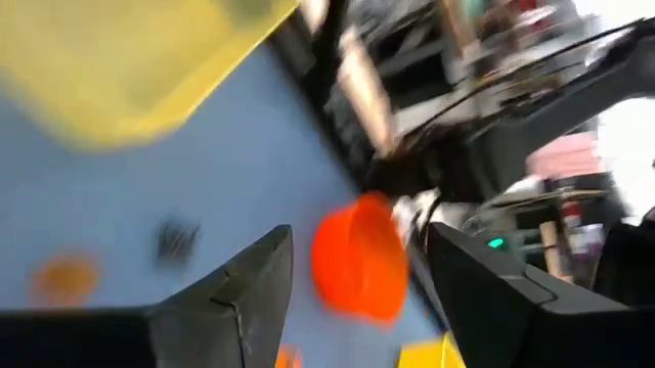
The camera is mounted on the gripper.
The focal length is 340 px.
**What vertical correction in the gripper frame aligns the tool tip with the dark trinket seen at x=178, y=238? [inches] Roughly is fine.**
You'd move 2 in down.

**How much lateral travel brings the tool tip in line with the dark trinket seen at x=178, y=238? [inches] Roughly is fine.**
4 in left, roughly.

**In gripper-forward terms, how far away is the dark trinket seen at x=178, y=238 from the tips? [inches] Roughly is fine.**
Roughly 3 in ahead of the tips.

